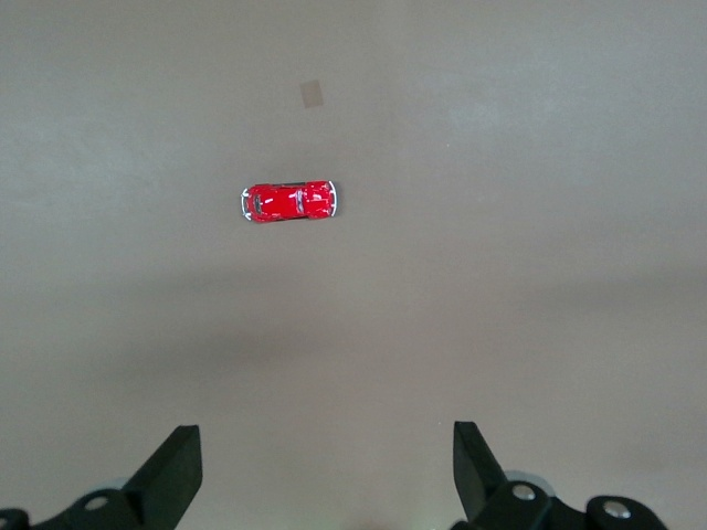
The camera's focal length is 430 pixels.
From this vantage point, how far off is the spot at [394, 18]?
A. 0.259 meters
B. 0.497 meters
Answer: B
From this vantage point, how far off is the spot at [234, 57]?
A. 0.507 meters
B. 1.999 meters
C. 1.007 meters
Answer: A
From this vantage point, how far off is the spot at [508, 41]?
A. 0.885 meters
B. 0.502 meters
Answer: B
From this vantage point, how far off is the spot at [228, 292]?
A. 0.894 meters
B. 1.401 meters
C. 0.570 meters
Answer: C
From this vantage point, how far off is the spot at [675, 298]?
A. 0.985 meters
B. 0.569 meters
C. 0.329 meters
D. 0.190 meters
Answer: B
